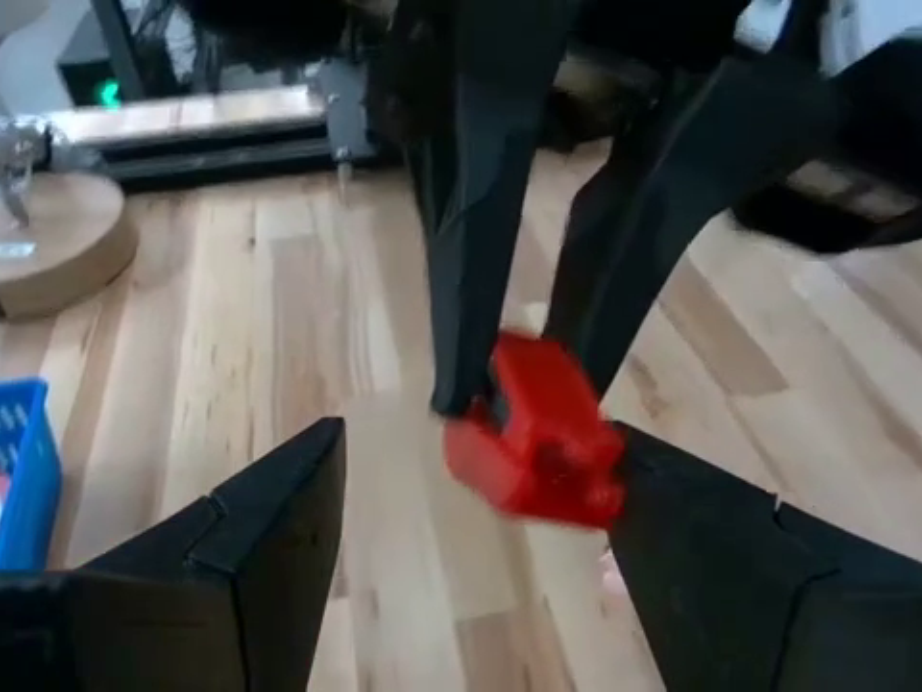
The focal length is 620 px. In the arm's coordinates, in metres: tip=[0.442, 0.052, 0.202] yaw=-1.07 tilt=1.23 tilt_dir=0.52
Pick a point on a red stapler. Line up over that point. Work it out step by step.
Red stapler: pixel (540, 433)
Going straight down, the gripper lands at: (475, 459)
Offset right in the picture ~ 0.010 m
Offset up in the picture ~ -0.008 m (measured in the arm's xy plane; from this camera angle, the point appears above the landing spot)
Picture right, in the arm's axes = (cos(yaw), sin(yaw)) = (cos(-1.07), sin(-1.07)) = (0.480, -0.877)
Picture up, in the arm's axes = (-sin(yaw), cos(yaw)) = (0.877, 0.480)
Move = offset right * picture right + offset up * picture up = 0.010 * (0.480, -0.877) + (-0.008) * (0.877, 0.480) = (-0.002, -0.013) m
Goal = tip + move = (0.442, 0.052) + (-0.002, -0.013) = (0.440, 0.039) m
Distance to move = sqrt((-0.002)**2 + (-0.013)**2) = 0.013 m
Lined up before the move (within 0.02 m)? 0.013 < 0.02, so yes
